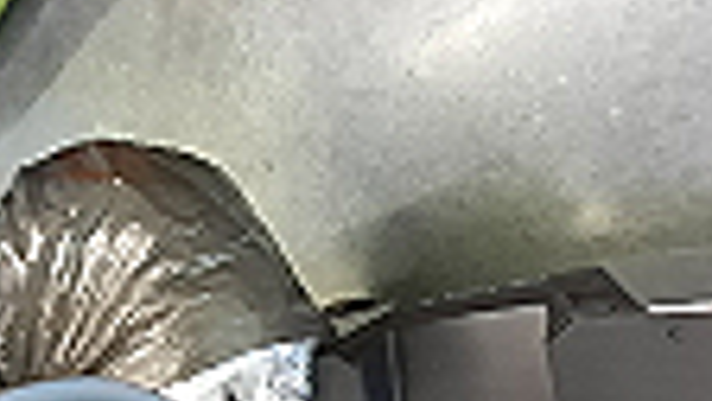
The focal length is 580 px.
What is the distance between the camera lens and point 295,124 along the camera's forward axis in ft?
2.97

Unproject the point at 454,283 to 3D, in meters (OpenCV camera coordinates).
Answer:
(0.131, 0.110, 0.749)

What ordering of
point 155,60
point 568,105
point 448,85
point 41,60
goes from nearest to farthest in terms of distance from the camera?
point 568,105
point 448,85
point 155,60
point 41,60

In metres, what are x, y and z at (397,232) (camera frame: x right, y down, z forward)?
(0.059, 0.045, 0.800)

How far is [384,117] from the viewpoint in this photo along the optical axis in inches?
31.19

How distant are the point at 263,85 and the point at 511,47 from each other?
1.410 feet

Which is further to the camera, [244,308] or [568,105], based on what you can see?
[568,105]

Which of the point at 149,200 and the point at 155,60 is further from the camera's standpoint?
the point at 155,60

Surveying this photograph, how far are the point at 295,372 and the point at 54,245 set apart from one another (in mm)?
237

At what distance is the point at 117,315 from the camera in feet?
1.57

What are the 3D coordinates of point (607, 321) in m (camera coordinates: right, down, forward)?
(0.165, 0.079, 0.359)

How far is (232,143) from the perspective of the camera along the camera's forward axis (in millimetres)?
1011

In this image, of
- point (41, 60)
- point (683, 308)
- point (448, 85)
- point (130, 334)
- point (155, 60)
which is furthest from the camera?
point (41, 60)

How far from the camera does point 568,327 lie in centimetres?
37.8

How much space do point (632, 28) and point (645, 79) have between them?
0.05m

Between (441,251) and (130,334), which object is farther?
(441,251)

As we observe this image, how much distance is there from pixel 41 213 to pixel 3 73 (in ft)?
4.18

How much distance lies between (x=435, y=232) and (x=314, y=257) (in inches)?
9.32

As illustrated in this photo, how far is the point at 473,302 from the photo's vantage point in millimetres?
508

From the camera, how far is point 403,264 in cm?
80.0

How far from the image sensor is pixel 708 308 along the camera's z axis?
0.32 meters

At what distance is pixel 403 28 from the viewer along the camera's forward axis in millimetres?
755

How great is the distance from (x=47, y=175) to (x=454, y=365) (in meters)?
0.38
